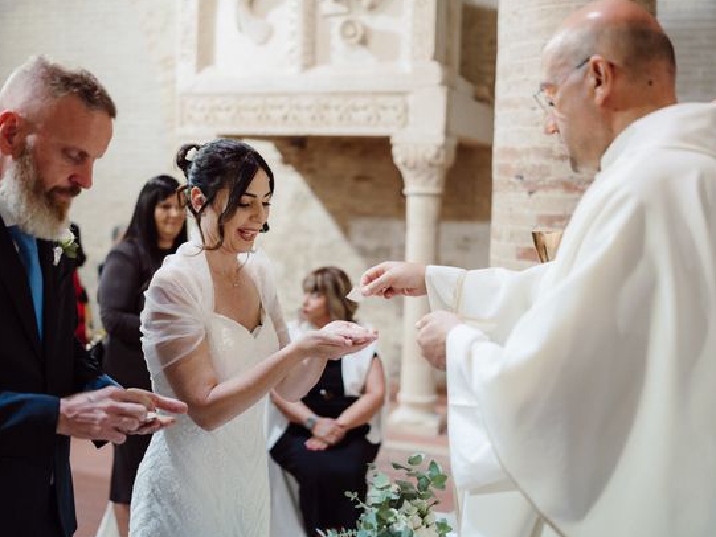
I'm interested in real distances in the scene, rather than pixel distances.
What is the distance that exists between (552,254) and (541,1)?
259 cm

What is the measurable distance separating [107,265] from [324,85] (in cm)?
348

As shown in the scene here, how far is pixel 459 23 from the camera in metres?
7.64

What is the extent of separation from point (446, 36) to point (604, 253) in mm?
6027

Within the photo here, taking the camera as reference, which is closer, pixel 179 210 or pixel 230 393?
pixel 230 393

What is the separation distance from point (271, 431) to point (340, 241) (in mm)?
5177

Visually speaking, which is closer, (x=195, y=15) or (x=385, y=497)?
(x=385, y=497)

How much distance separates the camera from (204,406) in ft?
7.50

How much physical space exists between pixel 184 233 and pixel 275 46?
358 centimetres

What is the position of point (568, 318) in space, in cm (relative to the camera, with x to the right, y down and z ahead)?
(41, 10, 165)

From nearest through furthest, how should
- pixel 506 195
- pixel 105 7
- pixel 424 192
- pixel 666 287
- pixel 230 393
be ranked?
1. pixel 666 287
2. pixel 230 393
3. pixel 506 195
4. pixel 424 192
5. pixel 105 7

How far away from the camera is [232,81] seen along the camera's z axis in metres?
7.46

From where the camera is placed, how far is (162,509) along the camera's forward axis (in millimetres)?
2410

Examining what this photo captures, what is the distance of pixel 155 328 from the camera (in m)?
2.31

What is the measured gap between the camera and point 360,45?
7221mm

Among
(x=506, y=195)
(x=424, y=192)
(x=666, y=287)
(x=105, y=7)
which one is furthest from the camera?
(x=105, y=7)

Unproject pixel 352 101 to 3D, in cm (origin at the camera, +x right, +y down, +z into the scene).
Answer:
(-4, -141, 720)

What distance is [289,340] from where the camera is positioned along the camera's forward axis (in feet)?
8.90

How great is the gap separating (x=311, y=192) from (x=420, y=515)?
285 inches

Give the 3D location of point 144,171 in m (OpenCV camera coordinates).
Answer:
(-2.71, -1.24, 10.85)

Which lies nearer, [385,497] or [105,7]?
[385,497]

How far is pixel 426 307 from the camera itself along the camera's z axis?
7405 mm

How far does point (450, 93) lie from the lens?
712 cm
